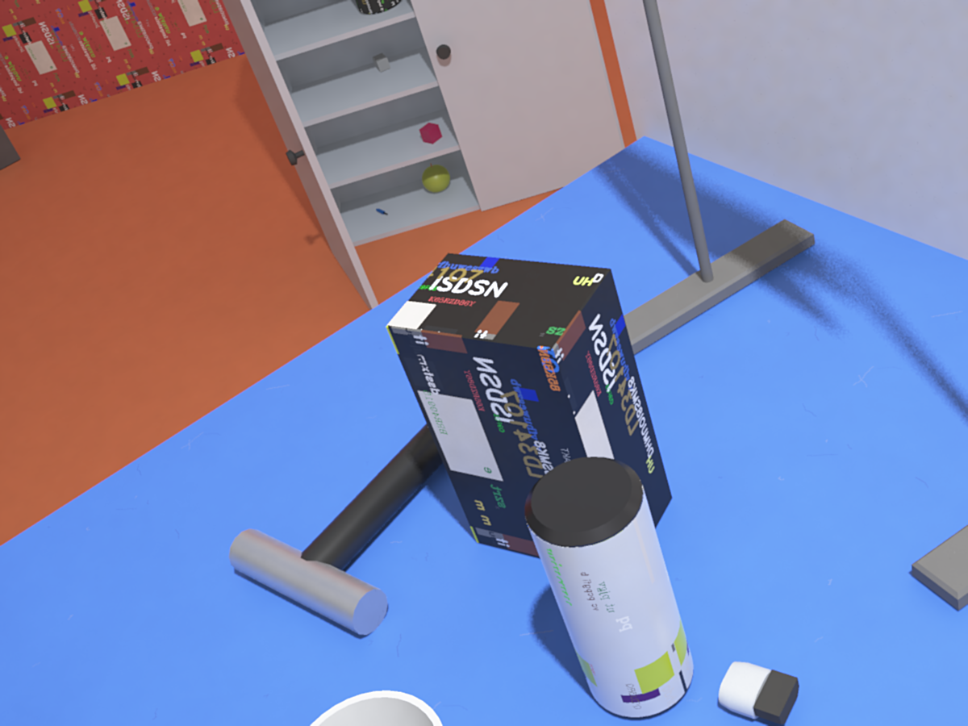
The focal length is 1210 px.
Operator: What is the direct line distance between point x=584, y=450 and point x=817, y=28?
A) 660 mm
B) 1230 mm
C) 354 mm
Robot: C)
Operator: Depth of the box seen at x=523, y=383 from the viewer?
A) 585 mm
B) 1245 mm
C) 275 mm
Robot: A)
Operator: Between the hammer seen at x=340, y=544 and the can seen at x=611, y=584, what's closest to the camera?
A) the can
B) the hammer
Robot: A)
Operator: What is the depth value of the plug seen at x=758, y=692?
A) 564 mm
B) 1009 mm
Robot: A)
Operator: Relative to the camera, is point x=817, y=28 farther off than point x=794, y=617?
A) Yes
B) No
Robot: A)
